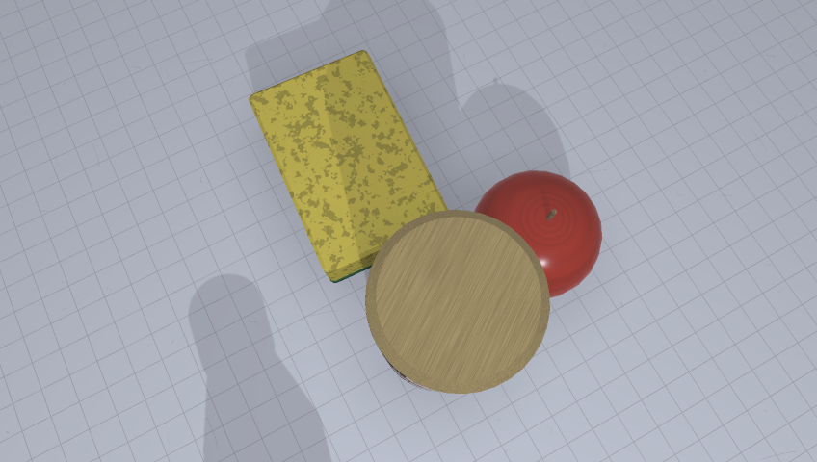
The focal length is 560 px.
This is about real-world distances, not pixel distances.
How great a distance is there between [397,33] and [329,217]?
0.143 m

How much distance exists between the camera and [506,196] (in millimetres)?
278

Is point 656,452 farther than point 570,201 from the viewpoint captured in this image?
Yes

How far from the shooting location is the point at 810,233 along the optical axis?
33.2 centimetres

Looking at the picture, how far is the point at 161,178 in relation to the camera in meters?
0.338

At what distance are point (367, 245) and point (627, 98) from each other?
193mm

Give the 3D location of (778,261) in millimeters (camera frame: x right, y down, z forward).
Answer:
(215, 18, 327)

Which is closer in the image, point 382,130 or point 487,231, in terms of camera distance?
point 487,231

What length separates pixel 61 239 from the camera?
1.074ft

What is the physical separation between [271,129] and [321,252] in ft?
0.249

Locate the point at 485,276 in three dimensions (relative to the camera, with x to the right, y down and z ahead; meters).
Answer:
(0.027, 0.016, 0.200)

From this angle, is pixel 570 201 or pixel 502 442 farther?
pixel 502 442

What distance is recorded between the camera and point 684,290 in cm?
32.2

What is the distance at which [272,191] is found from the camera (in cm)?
33.6

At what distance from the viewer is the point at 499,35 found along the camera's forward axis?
366 mm

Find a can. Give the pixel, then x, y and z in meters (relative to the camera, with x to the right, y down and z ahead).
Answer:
(457, 302), at (0.017, 0.025, 0.197)

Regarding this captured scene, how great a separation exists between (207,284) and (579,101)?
0.820ft

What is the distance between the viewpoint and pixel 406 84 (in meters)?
0.356
